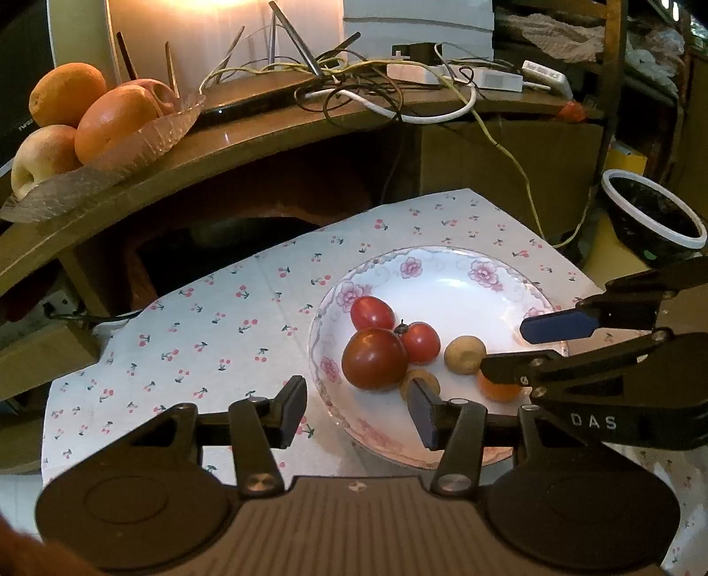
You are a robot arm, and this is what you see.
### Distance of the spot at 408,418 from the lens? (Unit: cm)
20.2 cm

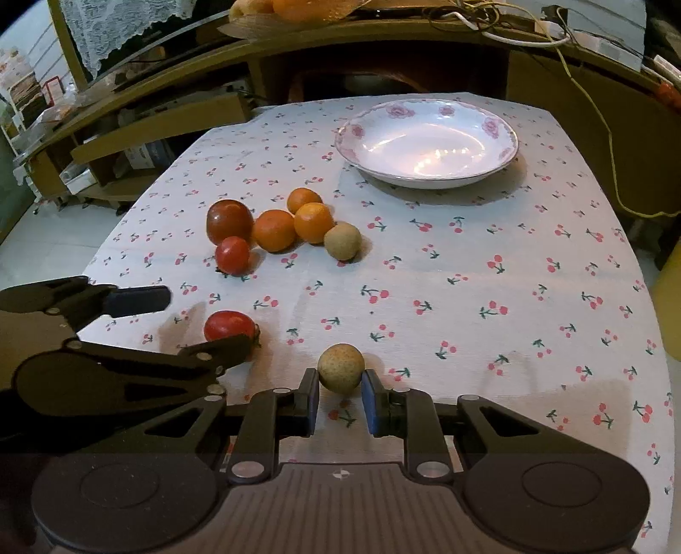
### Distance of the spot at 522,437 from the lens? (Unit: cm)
6.1 cm

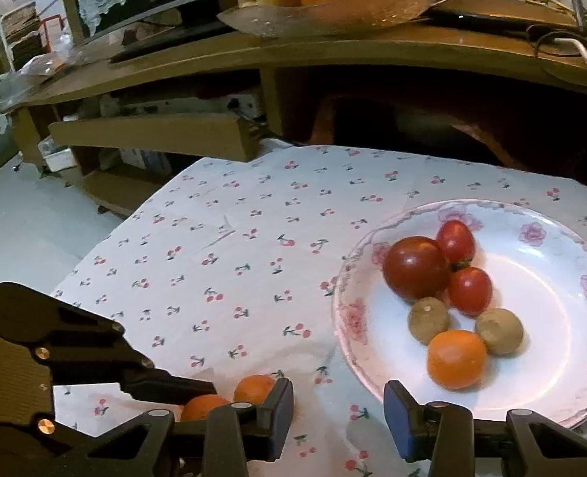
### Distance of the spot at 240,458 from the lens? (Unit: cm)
6.8 cm

